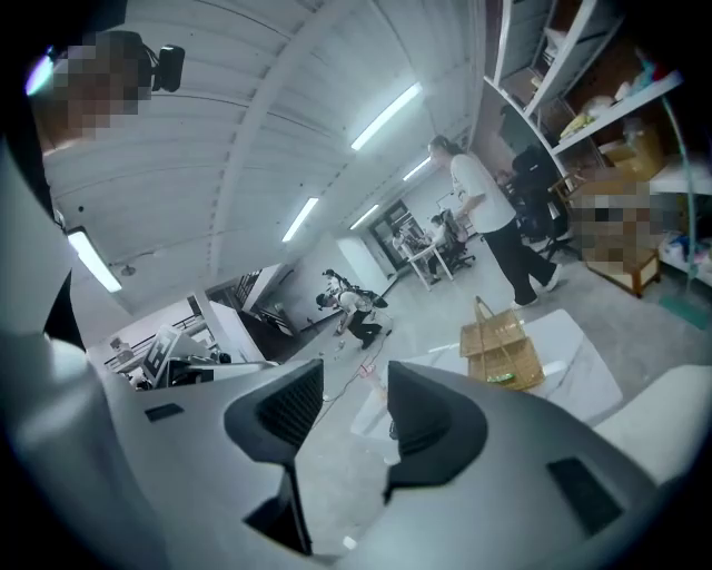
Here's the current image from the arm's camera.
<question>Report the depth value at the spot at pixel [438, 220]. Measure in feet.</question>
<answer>10.1 feet</answer>
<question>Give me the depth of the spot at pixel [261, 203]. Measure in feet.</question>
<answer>8.0 feet</answer>
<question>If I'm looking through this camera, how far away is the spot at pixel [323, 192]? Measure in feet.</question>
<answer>10.8 feet</answer>
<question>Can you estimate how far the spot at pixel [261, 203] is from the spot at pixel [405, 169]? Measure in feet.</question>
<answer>12.6 feet</answer>
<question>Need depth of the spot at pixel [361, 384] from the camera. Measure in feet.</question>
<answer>5.6 feet</answer>
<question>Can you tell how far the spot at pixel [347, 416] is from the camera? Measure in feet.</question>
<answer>4.3 feet</answer>
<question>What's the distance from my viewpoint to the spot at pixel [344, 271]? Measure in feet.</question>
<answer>16.5 feet</answer>
